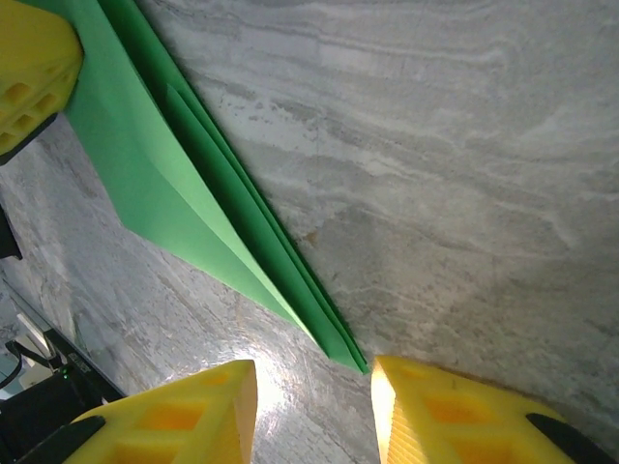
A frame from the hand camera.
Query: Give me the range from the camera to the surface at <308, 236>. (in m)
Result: 0.101 meters.
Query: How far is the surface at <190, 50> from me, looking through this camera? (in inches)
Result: 4.2 inches.
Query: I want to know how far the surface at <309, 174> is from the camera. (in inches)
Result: 3.7 inches.
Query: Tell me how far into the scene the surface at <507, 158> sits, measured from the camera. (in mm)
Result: 63 millimeters.
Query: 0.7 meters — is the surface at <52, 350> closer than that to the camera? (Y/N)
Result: Y.
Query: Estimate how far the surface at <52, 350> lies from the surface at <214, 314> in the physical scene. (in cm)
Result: 36.6 centimeters.
